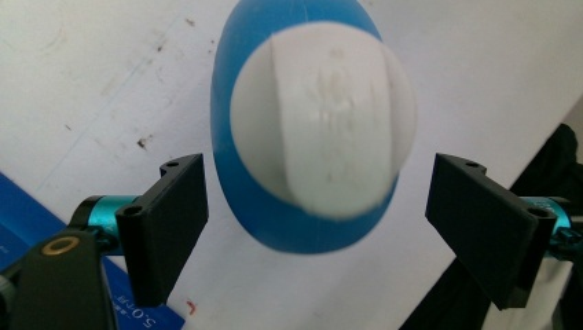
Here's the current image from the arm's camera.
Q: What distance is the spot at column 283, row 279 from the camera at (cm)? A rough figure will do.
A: Estimated at 24 centimetres.
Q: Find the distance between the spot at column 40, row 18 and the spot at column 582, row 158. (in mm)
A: About 583 millimetres.
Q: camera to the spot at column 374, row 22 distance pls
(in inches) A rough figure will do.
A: Roughly 10 inches from the viewpoint.
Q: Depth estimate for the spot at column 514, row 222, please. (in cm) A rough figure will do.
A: 7 centimetres from the camera.
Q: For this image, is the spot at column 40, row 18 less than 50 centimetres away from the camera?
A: yes
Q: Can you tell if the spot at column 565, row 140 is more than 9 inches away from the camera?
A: yes
